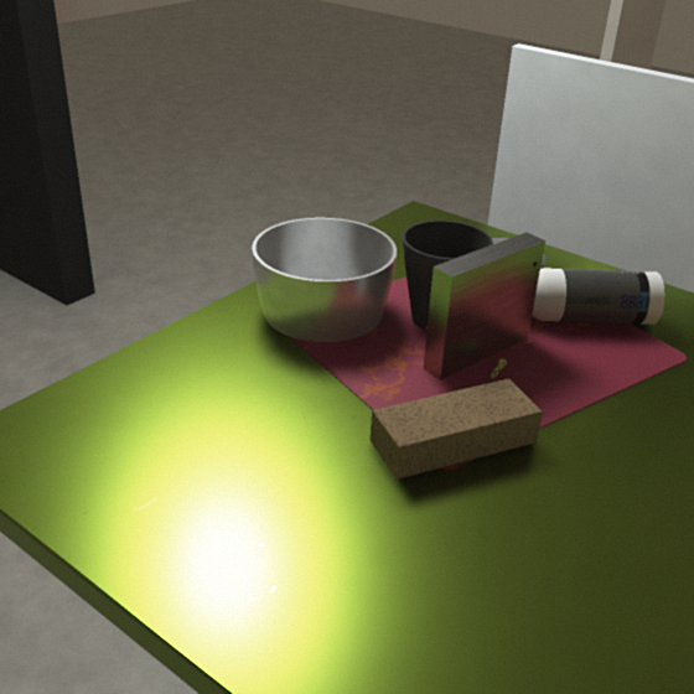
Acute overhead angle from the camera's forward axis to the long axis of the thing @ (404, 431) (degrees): 66°
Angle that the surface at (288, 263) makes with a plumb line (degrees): 10°
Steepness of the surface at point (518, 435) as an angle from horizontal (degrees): 90°
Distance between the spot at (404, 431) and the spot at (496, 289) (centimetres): 19 centimeters
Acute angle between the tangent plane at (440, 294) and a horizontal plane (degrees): 90°
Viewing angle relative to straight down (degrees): 57°
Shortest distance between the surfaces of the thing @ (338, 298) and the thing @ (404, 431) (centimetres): 15 centimeters
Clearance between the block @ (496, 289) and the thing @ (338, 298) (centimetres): 7 centimeters
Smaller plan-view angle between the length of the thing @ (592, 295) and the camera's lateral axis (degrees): 0°
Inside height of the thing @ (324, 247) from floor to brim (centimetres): 7 centimeters
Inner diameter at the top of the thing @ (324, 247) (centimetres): 14 centimeters
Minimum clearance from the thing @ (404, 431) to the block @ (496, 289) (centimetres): 6 centimeters
